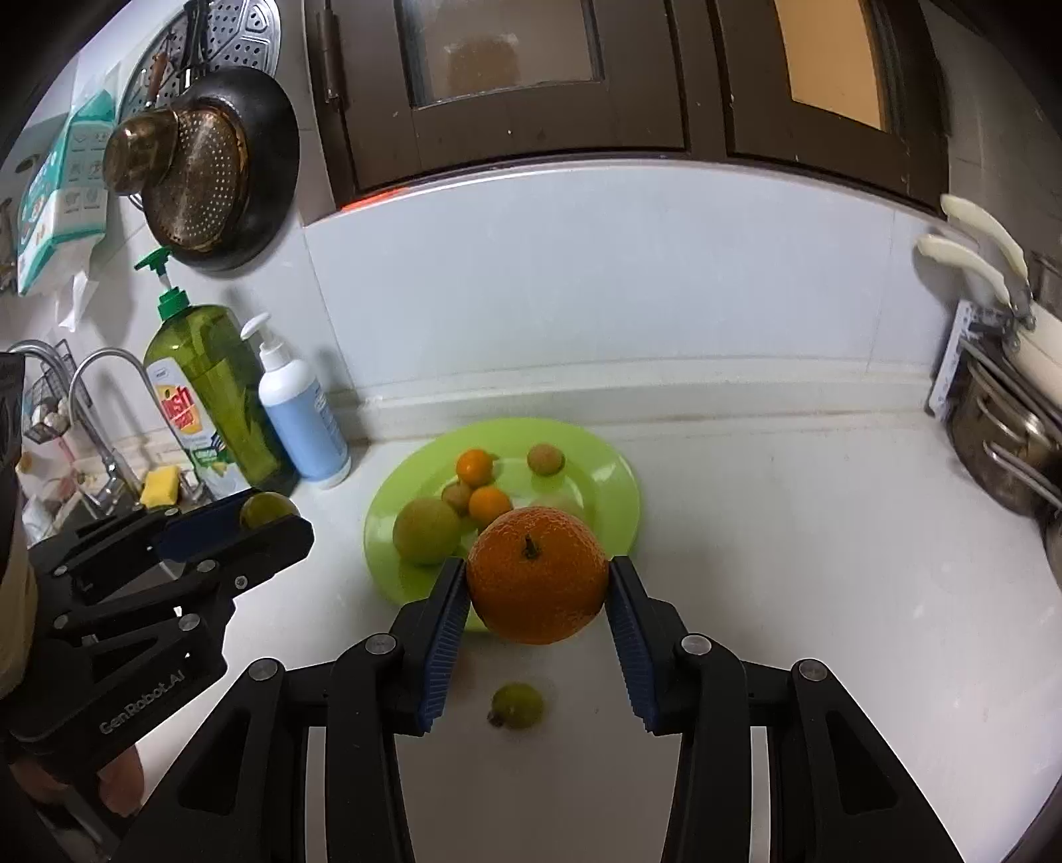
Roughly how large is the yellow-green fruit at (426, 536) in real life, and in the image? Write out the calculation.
True size ~ 4.7 cm
Edge pixels: (426, 498), (426, 564)
Size in pixels = 564 - 498 = 66 px
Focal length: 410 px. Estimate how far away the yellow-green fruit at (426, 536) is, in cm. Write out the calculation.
Distance = focal length * true size / size in pixels = 410 * 4.7 / 66 = 29.2 cm
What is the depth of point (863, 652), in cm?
18.6
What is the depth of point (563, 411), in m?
0.406
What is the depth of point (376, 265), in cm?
32.7
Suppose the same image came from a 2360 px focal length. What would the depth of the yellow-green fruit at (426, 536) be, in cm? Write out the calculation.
Distance = focal length * true size / size in pixels = 2360 * 4.7 / 66 = 168.1 cm
